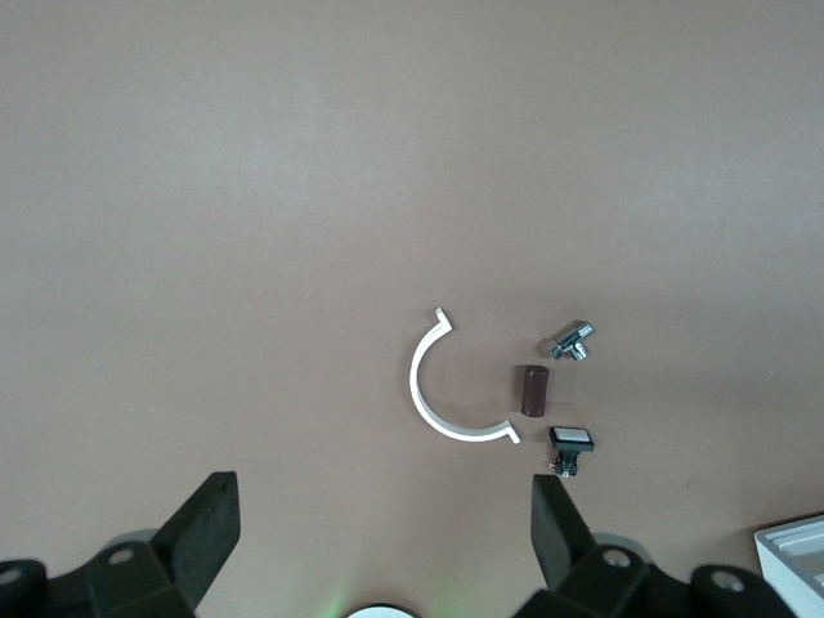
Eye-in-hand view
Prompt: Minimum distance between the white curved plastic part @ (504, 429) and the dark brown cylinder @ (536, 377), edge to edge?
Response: 2.1 centimeters.

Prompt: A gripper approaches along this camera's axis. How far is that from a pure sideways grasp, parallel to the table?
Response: 79 deg.

